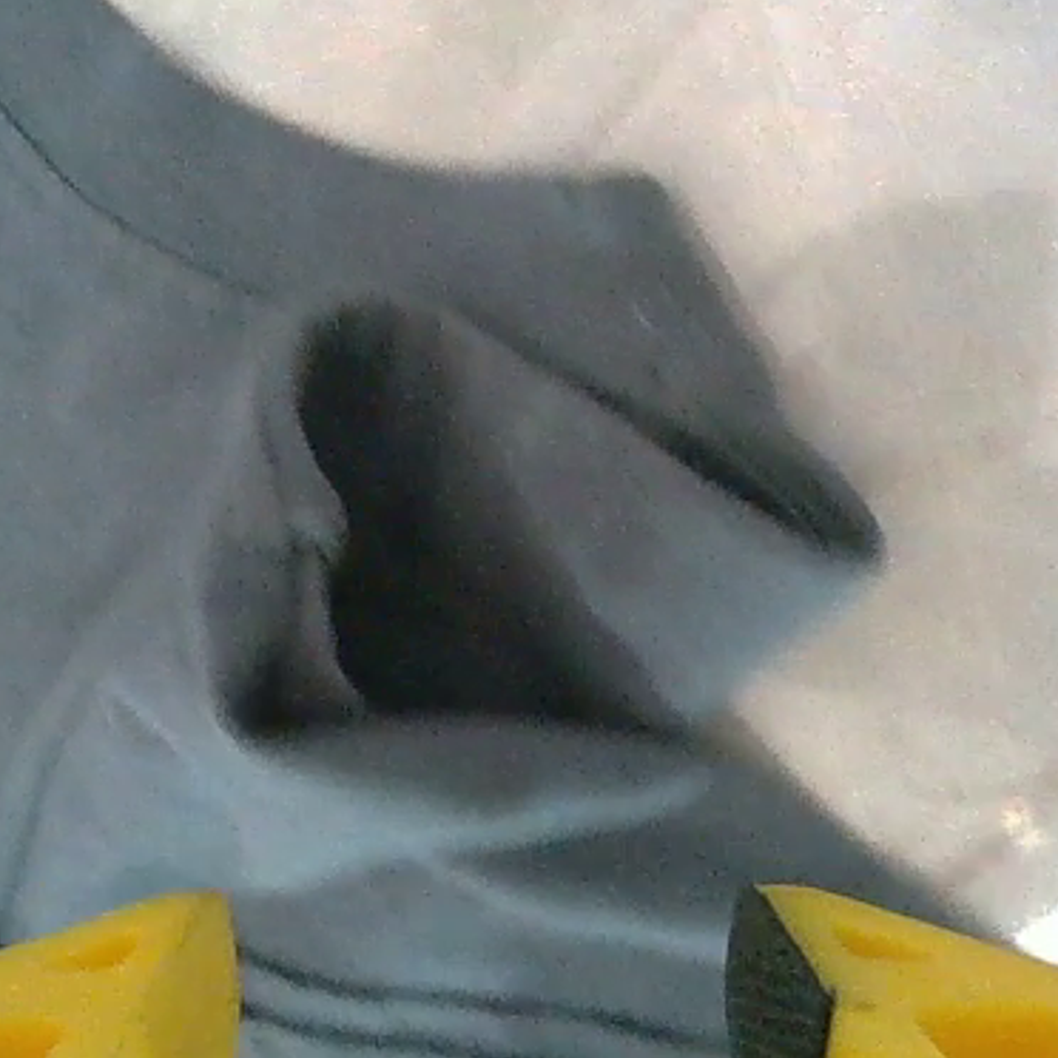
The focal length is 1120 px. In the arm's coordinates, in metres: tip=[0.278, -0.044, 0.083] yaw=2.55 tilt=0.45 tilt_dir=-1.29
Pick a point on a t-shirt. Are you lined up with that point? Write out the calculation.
T-shirt: at (115, 487)
Going straight down, the gripper lands at: (645, 699)
Error right in the image ~ -0.093 m
Error up in the image ~ 0.025 m
Image right, in the arm's axes = (cos(yaw), sin(yaw)) = (cos(2.55), sin(2.55)) = (-0.830, 0.558)
Image up, in the arm's axes = (-sin(yaw), cos(yaw)) = (-0.558, -0.830)
Move = error right * image right + error up * image up = -0.093 * (-0.830, 0.558) + 0.025 * (-0.558, -0.830) = (0.063, -0.073) m
Target = tip + move = (0.278, -0.044) + (0.063, -0.073) = (0.341, -0.117) m
Distance to move = sqrt(0.063**2 + (-0.073)**2) = 0.096 m
Lined up (within 0.02 m)? 0.096 >= 0.02, so no
